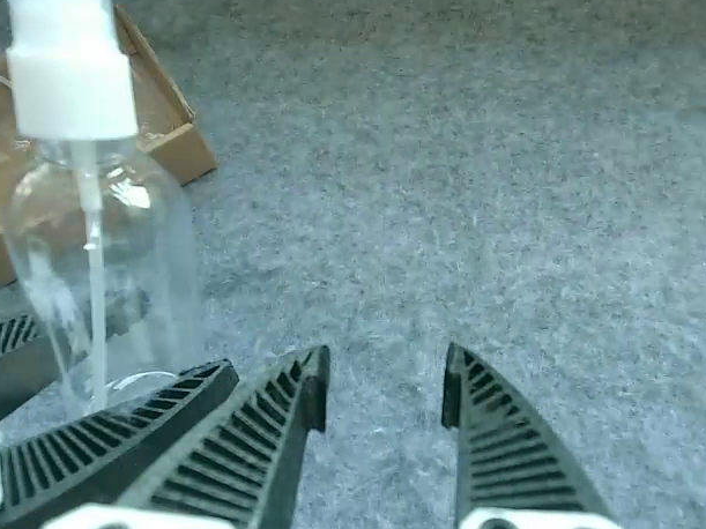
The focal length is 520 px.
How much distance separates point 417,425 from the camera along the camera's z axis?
0.260m

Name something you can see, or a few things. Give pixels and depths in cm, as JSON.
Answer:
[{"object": "bottle", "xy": [97, 262], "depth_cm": 12.9}]

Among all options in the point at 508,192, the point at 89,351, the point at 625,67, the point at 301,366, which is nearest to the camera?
the point at 301,366

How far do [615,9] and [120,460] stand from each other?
407mm

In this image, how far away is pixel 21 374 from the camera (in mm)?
174

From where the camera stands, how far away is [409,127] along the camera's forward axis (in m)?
0.344

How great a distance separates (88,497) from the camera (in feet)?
0.424

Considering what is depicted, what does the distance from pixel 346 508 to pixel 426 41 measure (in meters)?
0.311

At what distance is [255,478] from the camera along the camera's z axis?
80 millimetres

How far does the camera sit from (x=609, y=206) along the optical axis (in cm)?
29.8

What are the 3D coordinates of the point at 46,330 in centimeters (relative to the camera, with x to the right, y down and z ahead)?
(-7.8, 1.7, 13.7)

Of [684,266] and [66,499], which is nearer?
[66,499]

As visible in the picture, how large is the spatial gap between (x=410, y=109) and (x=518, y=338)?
0.171 meters

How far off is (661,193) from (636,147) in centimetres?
3.5

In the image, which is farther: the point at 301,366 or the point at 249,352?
the point at 249,352

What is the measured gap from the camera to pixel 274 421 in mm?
92

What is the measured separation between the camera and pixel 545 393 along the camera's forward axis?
0.847 feet

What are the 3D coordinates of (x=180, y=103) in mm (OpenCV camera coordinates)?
(-107, -100, 329)
